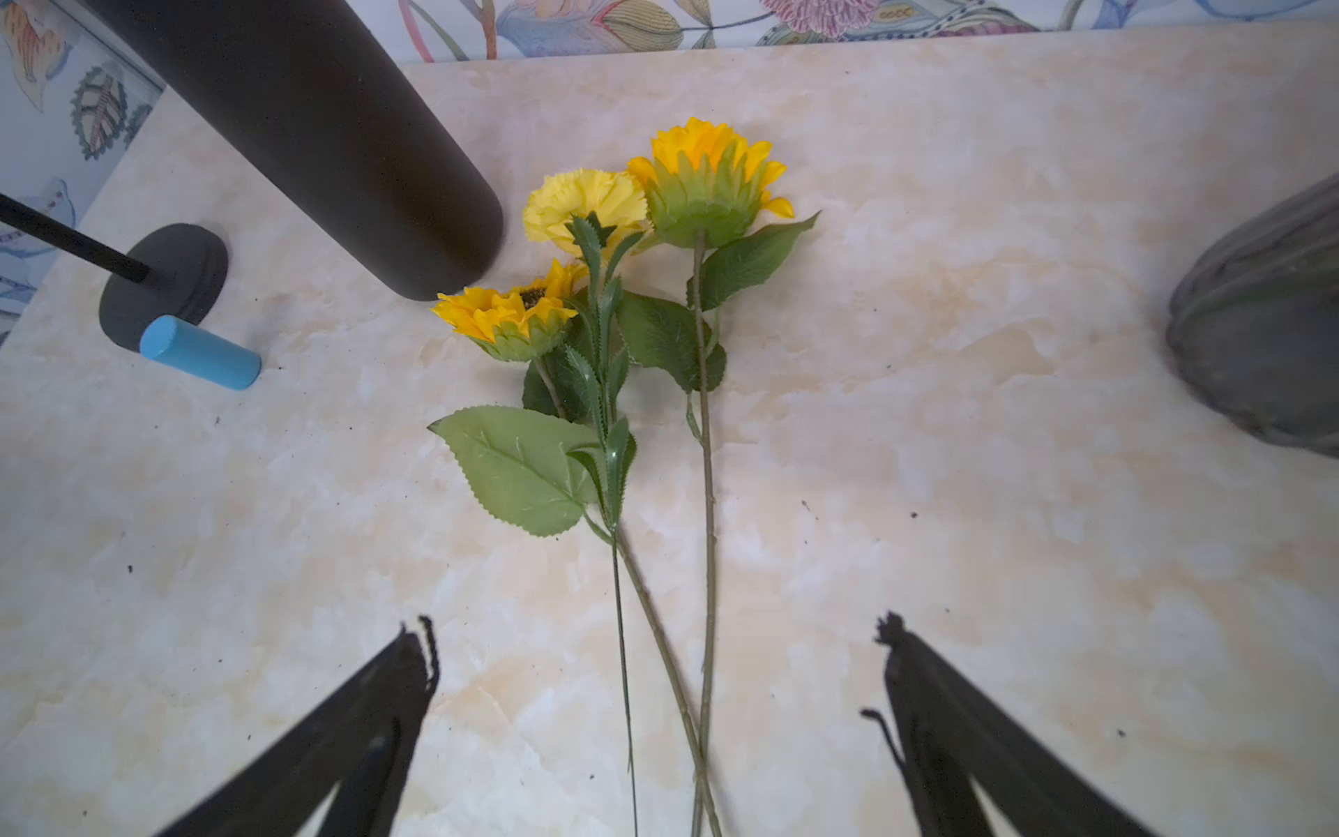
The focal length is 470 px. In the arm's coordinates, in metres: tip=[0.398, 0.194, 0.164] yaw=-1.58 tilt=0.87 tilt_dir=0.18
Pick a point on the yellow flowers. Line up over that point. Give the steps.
Yellow flowers: pixel (710, 181)
Spot straight below the gripper: (724, 632)
Gap right in the picture ≈ 0.010 m, after correcting for the viewing angle (in raw pixels, the point is left of the landing spot)
Gap up in the picture ≈ 0.203 m
Picture right, in the arm's axes = (cos(yaw), sin(yaw)) = (cos(-1.58), sin(-1.58)) = (-0.009, -1.000)
Picture up, in the arm's axes = (-sin(yaw), cos(yaw)) = (1.000, -0.009)
Move = gap right · picture right + gap up · picture up = 0.010 · (-0.009, -1.000) + 0.203 · (1.000, -0.009) = (0.203, -0.012) m
Goal = tip + move = (0.398, 0.194) + (0.203, -0.012) = (0.601, 0.182) m
Distance to move = √(0.203² + (-0.012)²) = 0.203 m
Lined up to begin with (within 0.02 m)? 0.203 ≥ 0.02, so no
